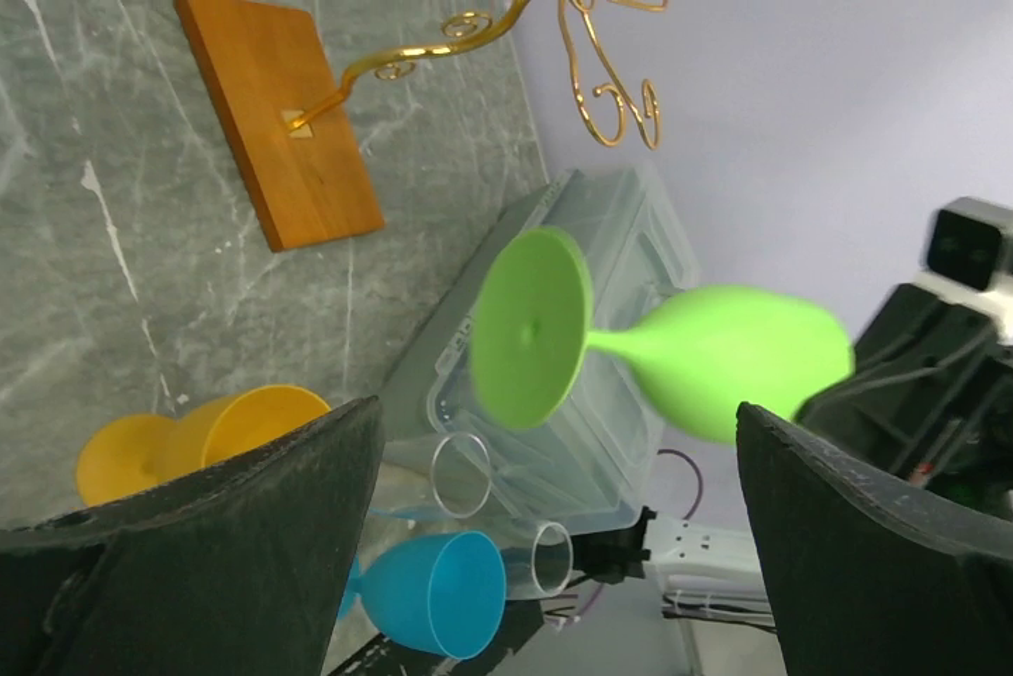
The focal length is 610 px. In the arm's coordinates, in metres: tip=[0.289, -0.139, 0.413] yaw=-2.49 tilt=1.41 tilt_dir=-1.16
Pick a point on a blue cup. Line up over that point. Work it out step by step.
Blue cup: at (453, 602)
Where the gripper would land: (15, 513)
Error right in the picture ≈ 0.249 m
Error up in the picture ≈ -0.046 m
Picture right, in the arm's axes = (cos(yaw), sin(yaw)) = (cos(-2.49), sin(-2.49)) = (-0.795, -0.606)
Picture up, in the arm's axes = (-sin(yaw), cos(yaw)) = (0.606, -0.795)
Move = error right × picture right + error up × picture up = 0.249 × (-0.795, -0.606) + (-0.046) × (0.606, -0.795) = (-0.226, -0.114) m
New position = tip + move = (0.289, -0.139) + (-0.226, -0.114) = (0.063, -0.253) m
Distance to move = √((-0.226)² + (-0.114)²) = 0.253 m
Lined up already (within 0.02 m)? 0.253 ≥ 0.02, so no
